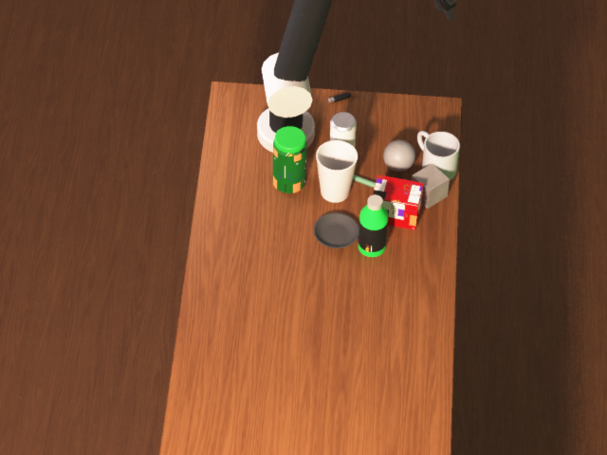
Q: Does a 0.18m opening suffice to grasp the bowl across its width? Reply YES or NO.
A: YES.
Q: For a two-finger grasp, how wide is the jar (m)?
A: 0.07m.
Q: open gripper how much for the ball (m)?
A: 0.07m.
